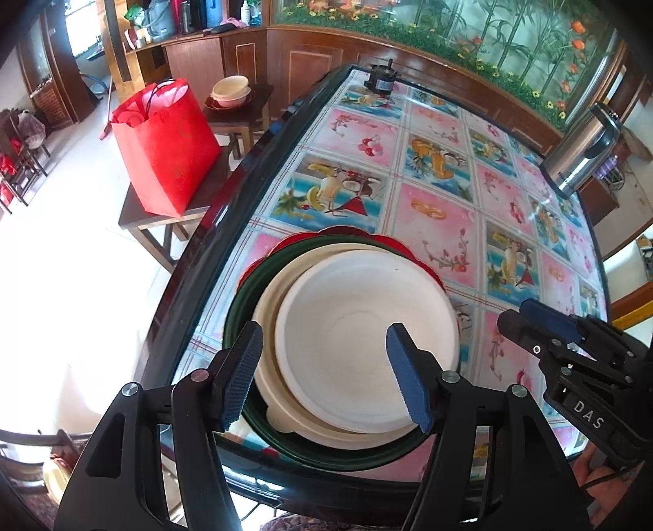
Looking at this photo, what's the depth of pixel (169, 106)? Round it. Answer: 34 cm
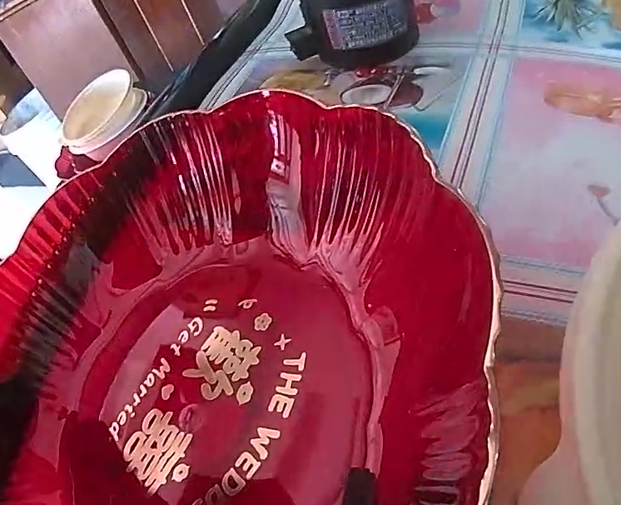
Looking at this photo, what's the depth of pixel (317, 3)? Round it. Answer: 24 cm
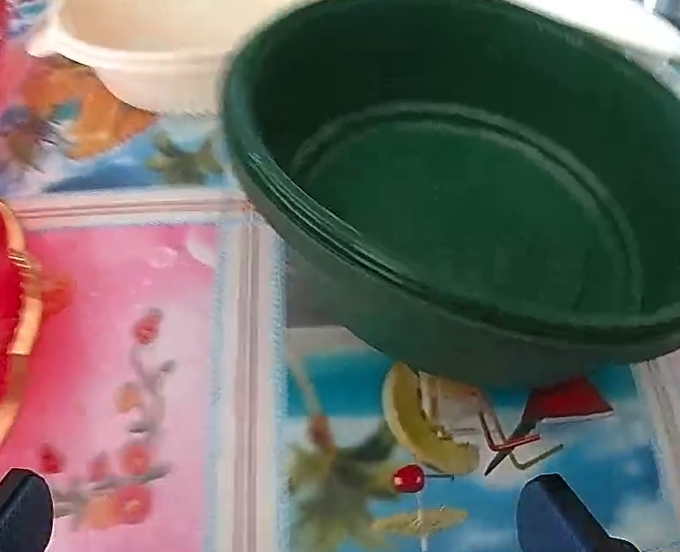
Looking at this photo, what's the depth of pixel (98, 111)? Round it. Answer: 25 cm
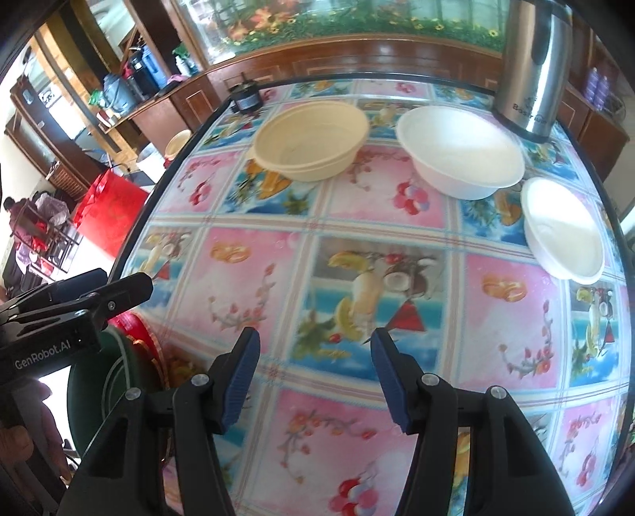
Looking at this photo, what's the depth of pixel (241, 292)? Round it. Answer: 24 cm
